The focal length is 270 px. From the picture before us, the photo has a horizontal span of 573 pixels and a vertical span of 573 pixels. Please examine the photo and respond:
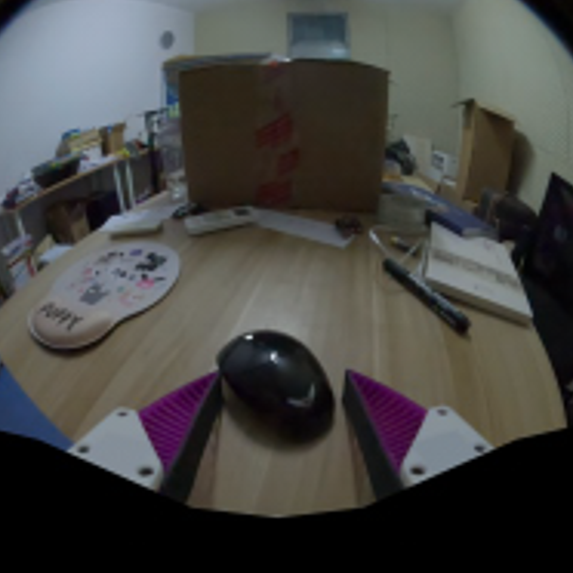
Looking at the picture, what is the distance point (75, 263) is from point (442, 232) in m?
0.67

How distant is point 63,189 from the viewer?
1683mm

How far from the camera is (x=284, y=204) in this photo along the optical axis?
0.54 metres

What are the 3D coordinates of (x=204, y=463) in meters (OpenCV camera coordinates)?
(-0.054, 0.121, 0.146)

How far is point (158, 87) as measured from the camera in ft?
8.29

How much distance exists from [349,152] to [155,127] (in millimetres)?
2548

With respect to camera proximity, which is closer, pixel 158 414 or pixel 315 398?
pixel 158 414

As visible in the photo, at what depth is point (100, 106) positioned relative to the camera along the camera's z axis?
5.903 feet

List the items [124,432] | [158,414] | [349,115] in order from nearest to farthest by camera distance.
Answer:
[124,432] < [158,414] < [349,115]

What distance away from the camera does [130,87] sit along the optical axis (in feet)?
6.86

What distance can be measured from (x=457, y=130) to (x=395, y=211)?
355.1 centimetres

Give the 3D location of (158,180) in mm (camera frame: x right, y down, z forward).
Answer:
(-1293, -1068, 2360)

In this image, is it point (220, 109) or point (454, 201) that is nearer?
point (220, 109)

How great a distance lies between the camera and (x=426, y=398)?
187 millimetres

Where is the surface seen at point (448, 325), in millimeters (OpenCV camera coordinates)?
(180, 45, 259)

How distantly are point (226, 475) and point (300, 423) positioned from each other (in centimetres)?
6.3

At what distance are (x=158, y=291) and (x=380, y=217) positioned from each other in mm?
397

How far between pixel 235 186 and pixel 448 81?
372.2 cm

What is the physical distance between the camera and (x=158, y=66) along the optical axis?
2.33 meters

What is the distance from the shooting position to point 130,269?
0.34 m

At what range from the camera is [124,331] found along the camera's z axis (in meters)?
0.25

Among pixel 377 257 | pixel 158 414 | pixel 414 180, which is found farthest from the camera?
pixel 414 180

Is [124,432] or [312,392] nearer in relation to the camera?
[124,432]
